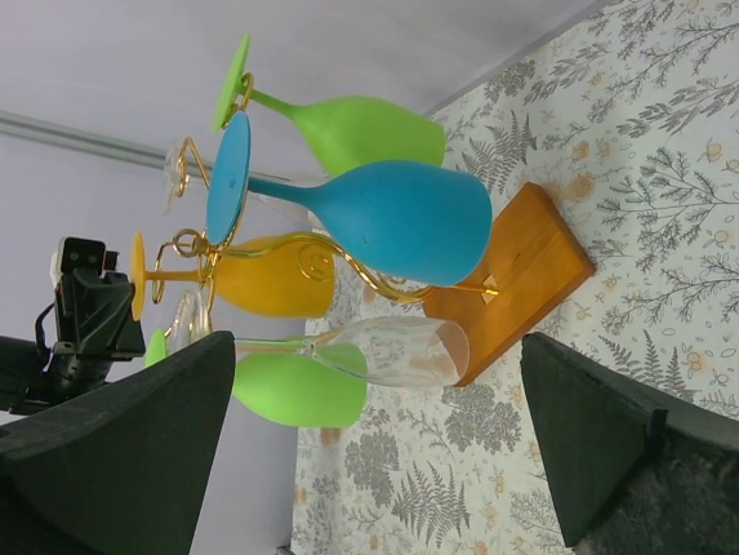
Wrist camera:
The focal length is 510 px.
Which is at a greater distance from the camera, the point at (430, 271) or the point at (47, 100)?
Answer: the point at (47, 100)
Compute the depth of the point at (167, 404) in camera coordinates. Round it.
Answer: 10 cm
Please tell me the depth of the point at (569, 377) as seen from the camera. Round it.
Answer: 11 cm
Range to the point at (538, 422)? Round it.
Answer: 13 cm
